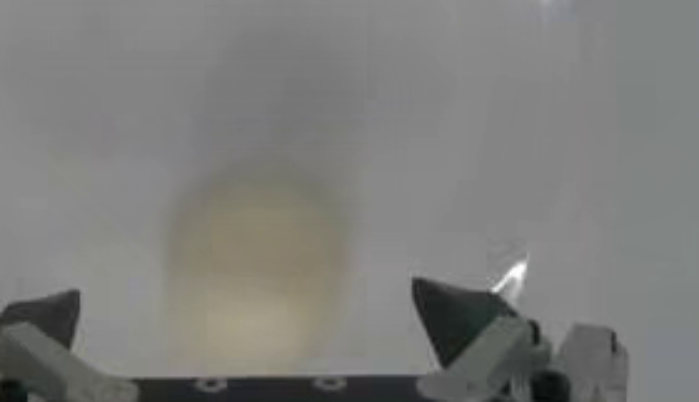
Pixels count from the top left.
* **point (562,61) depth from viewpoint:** 39.8 centimetres.
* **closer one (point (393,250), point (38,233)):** Point (38,233).
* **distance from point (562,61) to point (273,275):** 16.7 centimetres.
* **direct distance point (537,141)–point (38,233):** 23.3 centimetres.
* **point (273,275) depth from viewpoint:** 36.8 centimetres.
